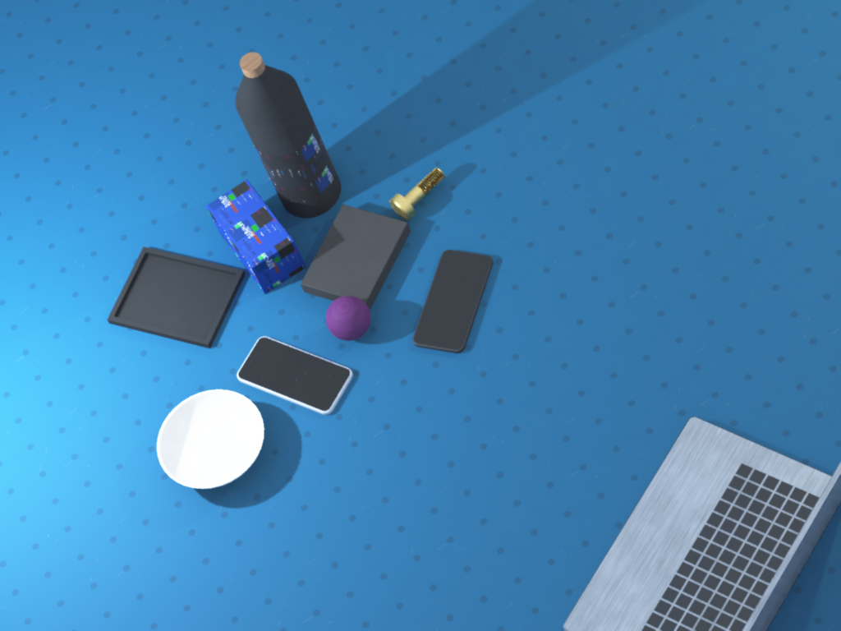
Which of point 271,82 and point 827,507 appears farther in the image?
point 271,82

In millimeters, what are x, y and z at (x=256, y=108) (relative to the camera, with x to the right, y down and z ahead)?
(-216, -274, 3328)

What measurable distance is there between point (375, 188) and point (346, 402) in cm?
34.1

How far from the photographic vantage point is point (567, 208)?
344.5cm

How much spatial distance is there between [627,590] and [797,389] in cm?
35.0

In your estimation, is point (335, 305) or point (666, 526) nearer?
point (666, 526)

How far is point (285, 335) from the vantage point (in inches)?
135.41

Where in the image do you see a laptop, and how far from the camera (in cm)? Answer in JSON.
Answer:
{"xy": [710, 539], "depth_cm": 313.1}

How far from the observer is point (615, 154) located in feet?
11.396

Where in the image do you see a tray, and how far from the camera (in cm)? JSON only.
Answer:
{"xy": [176, 297], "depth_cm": 350.8}

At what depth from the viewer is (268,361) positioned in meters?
3.414

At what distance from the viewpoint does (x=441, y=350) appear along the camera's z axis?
132.63 inches

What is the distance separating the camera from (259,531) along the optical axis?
10.800ft

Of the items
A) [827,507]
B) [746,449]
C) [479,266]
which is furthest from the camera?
[479,266]

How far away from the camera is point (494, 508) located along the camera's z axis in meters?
3.233

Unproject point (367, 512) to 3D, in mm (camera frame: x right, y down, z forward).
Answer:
(-69, 255, 3271)

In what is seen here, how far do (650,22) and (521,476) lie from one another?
73.0 cm

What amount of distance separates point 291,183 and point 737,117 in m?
0.617

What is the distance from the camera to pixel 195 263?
3522 millimetres
